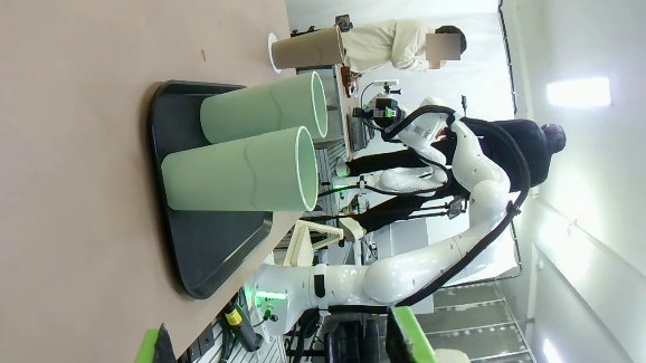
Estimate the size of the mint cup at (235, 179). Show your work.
True span ≈ 16.3 cm
Opposite edges: (166, 191), (317, 166)
Span in pixels = √((317 − 166)² + (191 − 166)²) = 153 px
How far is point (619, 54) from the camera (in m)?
2.099
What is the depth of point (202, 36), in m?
0.574
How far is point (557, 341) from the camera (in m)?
3.011
